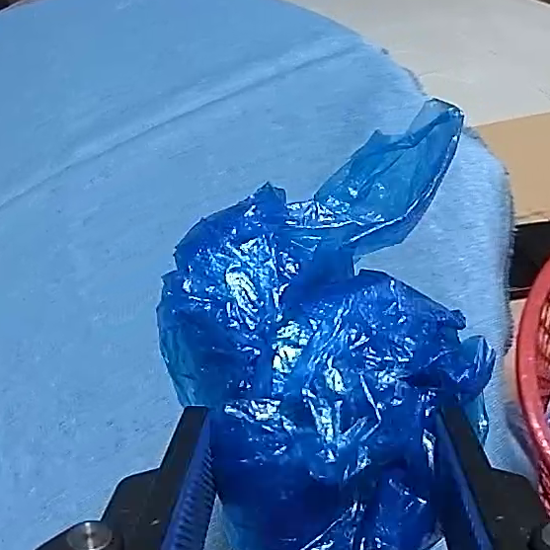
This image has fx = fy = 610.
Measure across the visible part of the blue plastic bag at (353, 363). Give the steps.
Actual span ≈ 6.7 cm
Edges: (176, 386), (488, 346)
Span in the image = √((488 − 176)² + (386 − 346)²) = 315 px
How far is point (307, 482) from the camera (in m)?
0.101
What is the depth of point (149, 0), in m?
0.547
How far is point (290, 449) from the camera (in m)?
0.103
